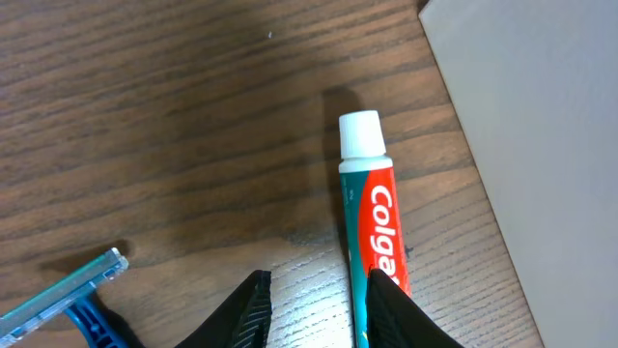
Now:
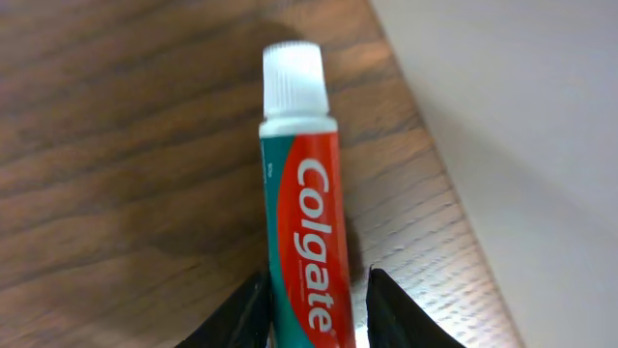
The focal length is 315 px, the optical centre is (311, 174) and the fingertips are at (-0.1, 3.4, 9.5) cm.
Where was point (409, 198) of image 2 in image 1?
[461, 216]
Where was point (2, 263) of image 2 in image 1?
[173, 240]
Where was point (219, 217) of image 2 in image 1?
[328, 219]
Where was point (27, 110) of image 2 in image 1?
[202, 134]
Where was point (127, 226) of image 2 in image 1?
[263, 221]
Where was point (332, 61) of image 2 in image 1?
[413, 116]
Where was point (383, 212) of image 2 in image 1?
[441, 224]
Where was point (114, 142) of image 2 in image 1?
[260, 160]
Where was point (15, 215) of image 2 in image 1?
[187, 206]
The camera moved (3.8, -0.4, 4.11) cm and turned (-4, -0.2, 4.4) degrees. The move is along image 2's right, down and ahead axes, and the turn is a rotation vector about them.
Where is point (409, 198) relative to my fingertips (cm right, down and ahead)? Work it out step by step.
Same point in image 1: (461, 216)
Lens distortion: small
Corrected for the turn = (461, 216) rotated by (4, 0.2, -4.4) degrees = (463, 182)
Shift in x = 463 - 409 = 54 px
Pixels from centre = 463 - 311 = 152 px
Depth = (focal length * move right - pixels from centre * move ahead) / shift = (315 * 3.8 - 152 * 4.11) / 54 = (1197 - 624.72) / 54 = 572.28 / 54 = 10.6 cm
Right of the camera = (x - centre x) * depth / focal length = (409 - 311) * 10.6 / 315 = 3.3 cm
Down from the camera = (y - centre y) * depth / focal length = (198 - 174) * 10.6 / 315 = 0.8 cm
Offset = (right, down, depth) - fingertips = (3.3, 0.8, 10.6) - (-0.1, 3.4, 9.5) = (3.4, -2.6, 1.1) cm
Between the fingers? no
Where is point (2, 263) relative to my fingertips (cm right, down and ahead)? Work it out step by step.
Same point in image 1: (173, 240)
Lens distortion: small
Corrected for the turn = (173, 240) rotated by (4, 0.2, -4.4) degrees = (181, 227)
Shift in x = 181 - 2 = 179 px
Pixels from centre = 181 - 311 = -130 px
Depth = (focal length * move right - pixels from centre * move ahead) / shift = (315 * 3.8 - (-130) * 4.11) / 179 = (1197 - (-534.3)) / 179 = 1731.3 / 179 = 9.7 cm
Right of the camera = (x - centre x) * depth / focal length = (2 - 311) * 9.7 / 315 = -9.5 cm
Down from the camera = (y - centre y) * depth / focal length = (263 - 174) * 9.7 / 315 = 2.7 cm
Offset = (right, down, depth) - fingertips = (-9.5, 2.7, 9.7) - (-0.1, 3.4, 9.5) = (-9.4, -0.7, 0.2) cm
Between the fingers? no
